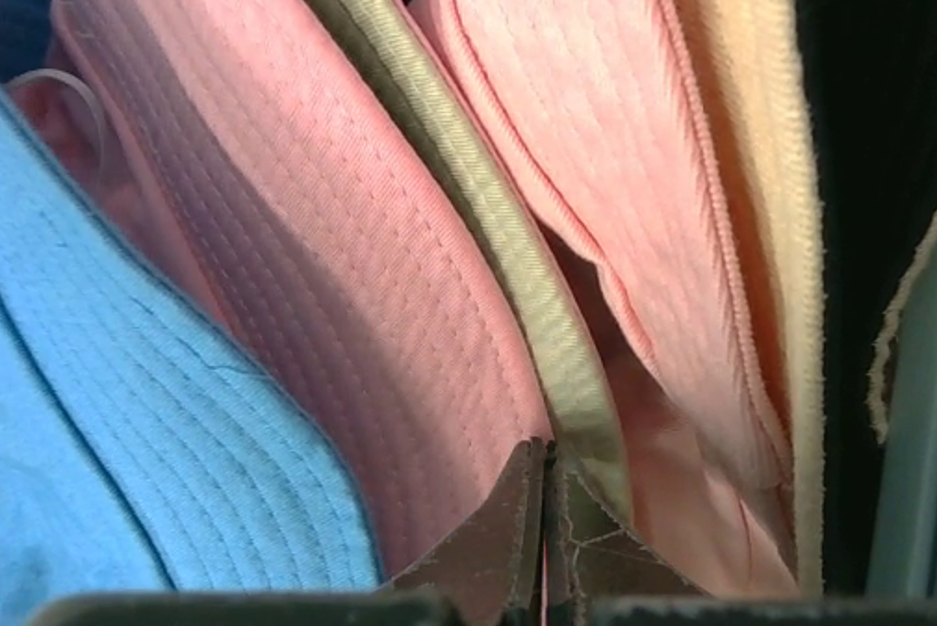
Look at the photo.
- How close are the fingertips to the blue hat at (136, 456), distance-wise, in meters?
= 0.110
